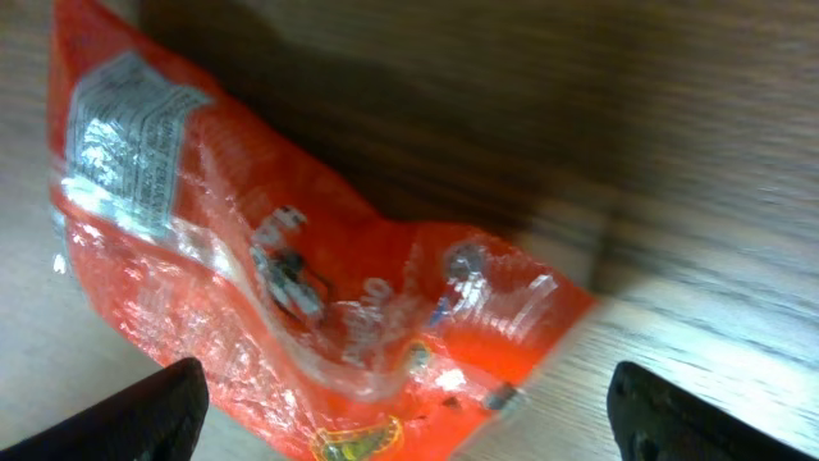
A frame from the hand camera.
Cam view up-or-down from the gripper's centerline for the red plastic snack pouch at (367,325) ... Up.
